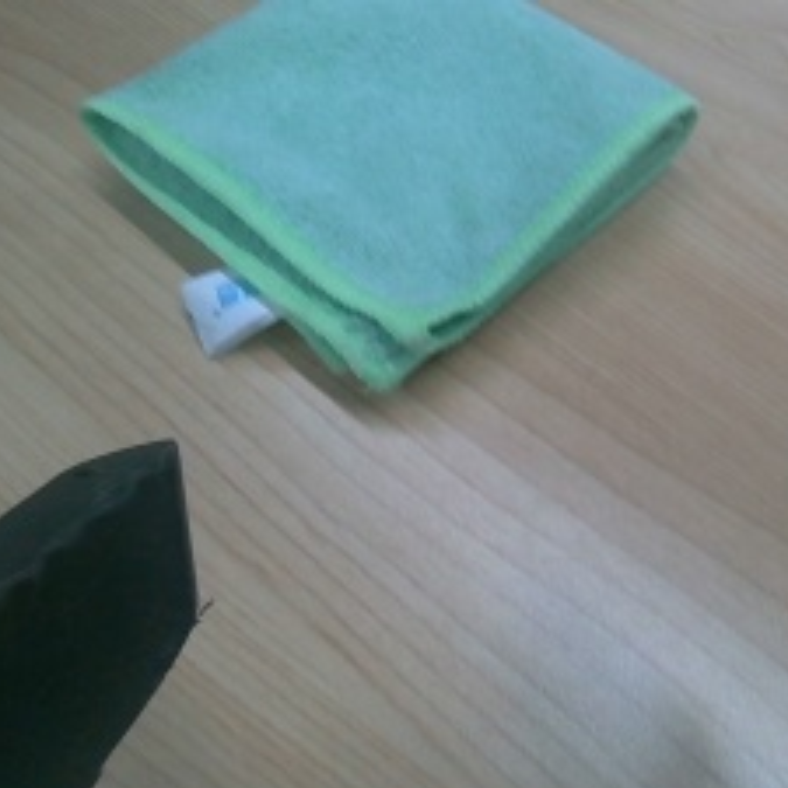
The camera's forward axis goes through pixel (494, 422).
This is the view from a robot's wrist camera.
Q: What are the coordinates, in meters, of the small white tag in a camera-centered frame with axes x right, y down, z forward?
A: (-0.064, -0.026, 0.186)
